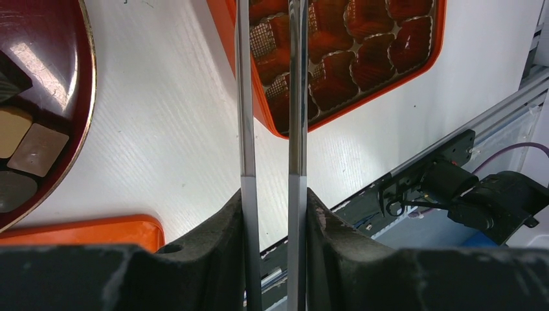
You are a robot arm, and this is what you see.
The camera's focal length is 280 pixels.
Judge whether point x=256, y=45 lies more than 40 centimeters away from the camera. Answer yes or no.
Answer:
no
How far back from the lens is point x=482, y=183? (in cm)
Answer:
37.7
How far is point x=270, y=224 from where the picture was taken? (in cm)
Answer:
35.3
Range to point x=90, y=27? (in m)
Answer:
0.163
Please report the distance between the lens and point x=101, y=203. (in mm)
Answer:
242
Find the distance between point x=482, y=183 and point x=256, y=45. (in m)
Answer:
0.353
